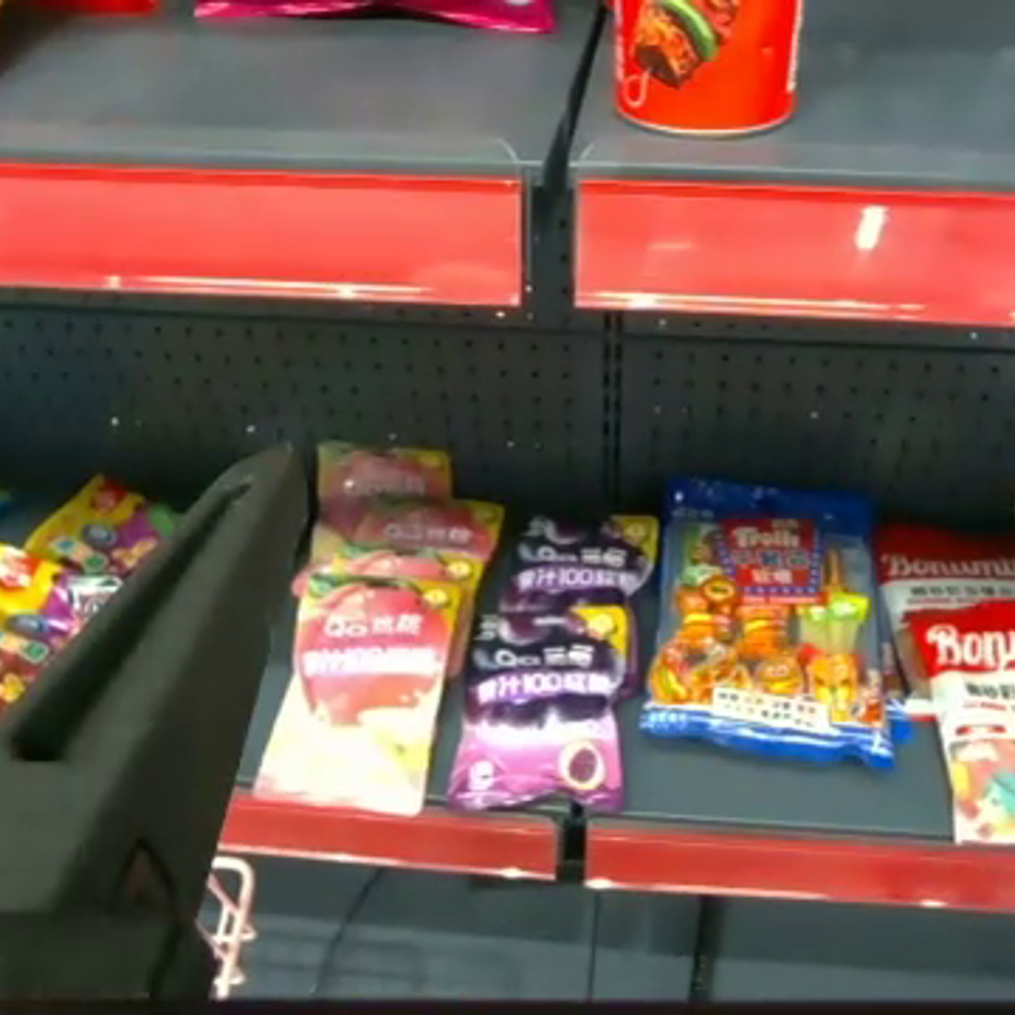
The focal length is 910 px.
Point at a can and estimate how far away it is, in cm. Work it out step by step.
Location: (703, 52)
Endpoints: (616, 67), (793, 67)
Size in pixels = 793 − 616 = 177 px
Real size ≈ 6.0 cm
Depth = focal length × real size ÷ size in pixels = 910 × 6.0 ÷ 177 = 30.8 cm
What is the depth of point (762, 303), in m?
0.288
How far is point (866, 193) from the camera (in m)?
0.274
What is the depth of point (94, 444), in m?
0.776
